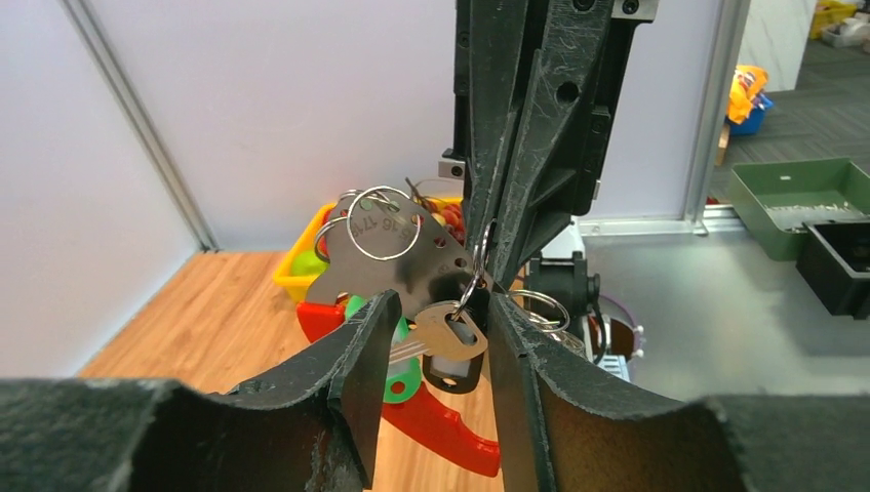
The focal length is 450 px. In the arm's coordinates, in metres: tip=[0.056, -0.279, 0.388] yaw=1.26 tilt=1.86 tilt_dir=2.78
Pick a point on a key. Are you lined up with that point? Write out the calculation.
Key: pixel (433, 340)
Where the gripper would land if lowered vertically: (438, 302)
Offset right in the image: about -0.004 m
Offset up in the image: about -0.007 m
Image right, in the arm's axes = (cos(yaw), sin(yaw)) = (cos(1.26), sin(1.26)) = (0.306, 0.952)
Image up, in the arm's axes = (-sin(yaw), cos(yaw)) = (-0.952, 0.306)
Move = offset right * image right + offset up * image up = -0.004 * (0.306, 0.952) + (-0.007) * (-0.952, 0.306) = (0.005, -0.006) m
New position = tip + move = (0.056, -0.279) + (0.005, -0.006) = (0.061, -0.285) m
Length of the move = sqrt(0.005^2 + (-0.006)^2) = 0.008 m
Lined up (within 0.02 m)? 0.008 < 0.02, so yes
